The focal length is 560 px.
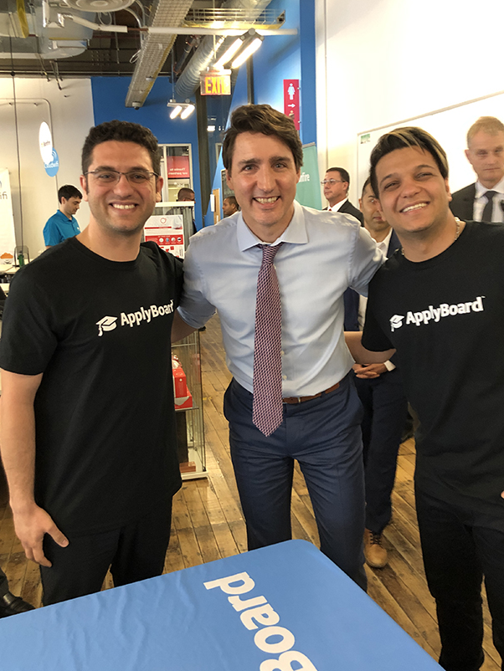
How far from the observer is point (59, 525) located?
60.6 inches

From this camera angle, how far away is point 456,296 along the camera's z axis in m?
1.49

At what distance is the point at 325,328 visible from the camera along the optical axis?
185 centimetres

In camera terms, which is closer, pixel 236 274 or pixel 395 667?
pixel 395 667

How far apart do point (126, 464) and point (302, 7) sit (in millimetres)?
7153

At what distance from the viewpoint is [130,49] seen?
11.7 m

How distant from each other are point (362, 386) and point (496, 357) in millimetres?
1372

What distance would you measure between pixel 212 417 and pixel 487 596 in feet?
12.0

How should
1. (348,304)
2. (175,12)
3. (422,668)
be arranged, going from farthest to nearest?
1. (175,12)
2. (348,304)
3. (422,668)

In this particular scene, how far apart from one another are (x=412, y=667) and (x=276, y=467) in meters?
0.89

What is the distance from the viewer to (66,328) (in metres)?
1.48

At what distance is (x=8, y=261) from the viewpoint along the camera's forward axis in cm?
1167

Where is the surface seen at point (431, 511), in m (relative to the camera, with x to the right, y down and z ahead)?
(0.52, 0.51, 1.62)

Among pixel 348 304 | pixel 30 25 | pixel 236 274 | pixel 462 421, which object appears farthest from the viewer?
pixel 30 25

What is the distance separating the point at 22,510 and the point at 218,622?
0.66 metres

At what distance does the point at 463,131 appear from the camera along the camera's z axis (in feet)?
14.2

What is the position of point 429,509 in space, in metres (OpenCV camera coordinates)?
(0.51, 0.50, 1.62)

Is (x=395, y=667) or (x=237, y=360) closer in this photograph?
(x=395, y=667)

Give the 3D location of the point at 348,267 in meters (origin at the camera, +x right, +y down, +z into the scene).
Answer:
(0.31, -0.22, 1.84)

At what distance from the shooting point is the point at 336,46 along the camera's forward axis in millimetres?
6666

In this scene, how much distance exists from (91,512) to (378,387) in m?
1.62

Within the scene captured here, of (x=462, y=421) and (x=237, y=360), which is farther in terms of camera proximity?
(x=237, y=360)

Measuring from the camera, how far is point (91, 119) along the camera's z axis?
12.9 metres
